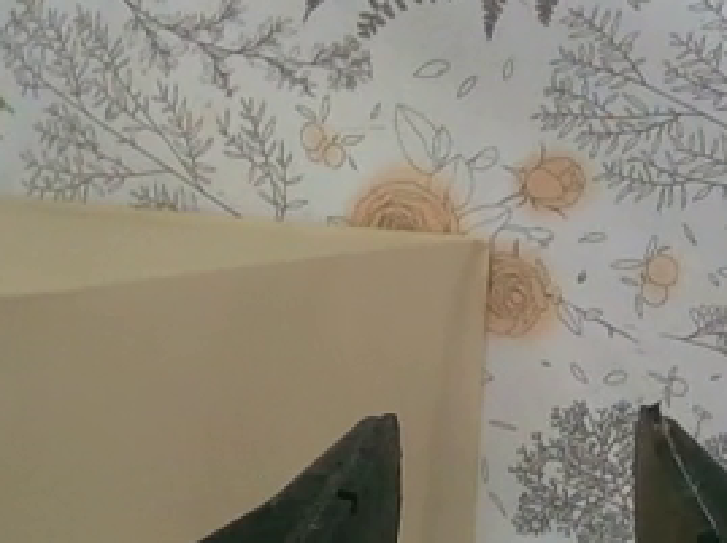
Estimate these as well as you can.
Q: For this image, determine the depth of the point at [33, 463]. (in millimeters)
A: 164
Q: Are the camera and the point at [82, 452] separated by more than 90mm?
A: yes
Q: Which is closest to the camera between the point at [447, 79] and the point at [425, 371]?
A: point at [425, 371]
